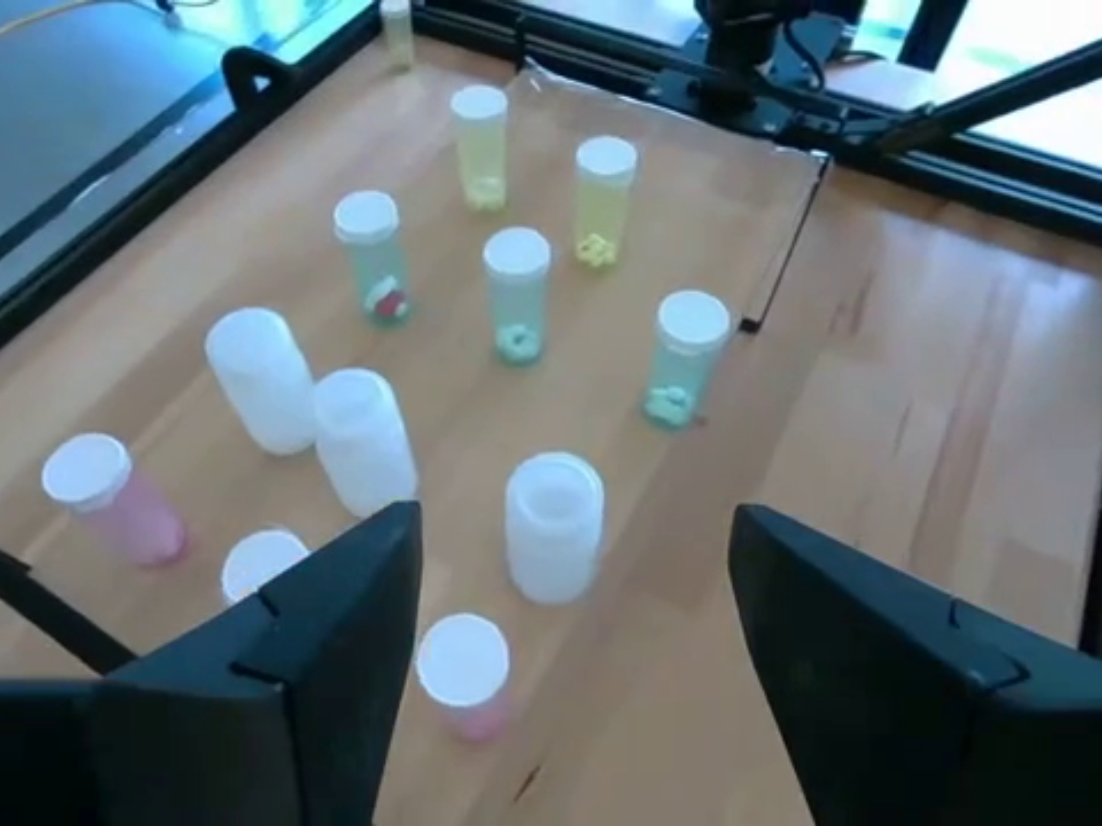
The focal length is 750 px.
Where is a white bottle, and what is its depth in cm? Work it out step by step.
Pixel: (258, 363)
Edges: (230, 400), (303, 361)
Apparent size = √((303 − 230)² + (400 − 361)²) = 83 px
Physical size ≈ 3.1 cm
Depth = focal length × physical size ÷ apparent size = 750 × 3.1 ÷ 83 = 28.0 cm
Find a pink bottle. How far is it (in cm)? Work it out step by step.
Pixel: (95, 485)
Edges: (94, 530), (139, 475)
Apparent size = √((139 − 94)² + (530 − 475)²) = 71 px
Physical size ≈ 2.4 cm
Depth = focal length × physical size ÷ apparent size = 750 × 2.4 ÷ 71 = 25.4 cm
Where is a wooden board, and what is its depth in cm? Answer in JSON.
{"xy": [910, 404], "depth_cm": 50.2}
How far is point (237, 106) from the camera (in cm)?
71.8
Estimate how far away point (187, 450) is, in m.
0.320
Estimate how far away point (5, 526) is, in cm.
46.0
